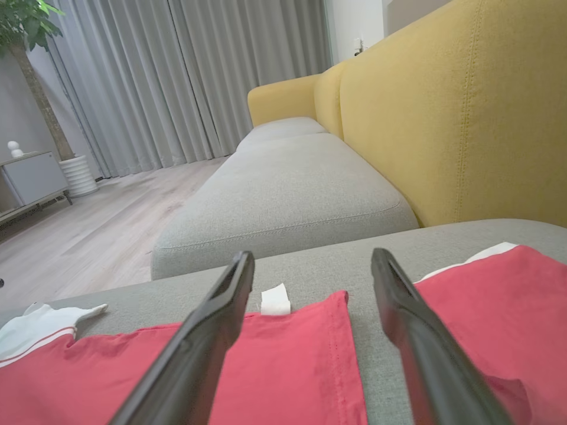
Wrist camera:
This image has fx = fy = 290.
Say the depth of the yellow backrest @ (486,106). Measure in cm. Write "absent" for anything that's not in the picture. 41.6
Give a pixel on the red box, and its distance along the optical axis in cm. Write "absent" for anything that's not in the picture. absent
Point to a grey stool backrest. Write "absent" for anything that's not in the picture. absent
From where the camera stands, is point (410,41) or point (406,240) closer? point (406,240)
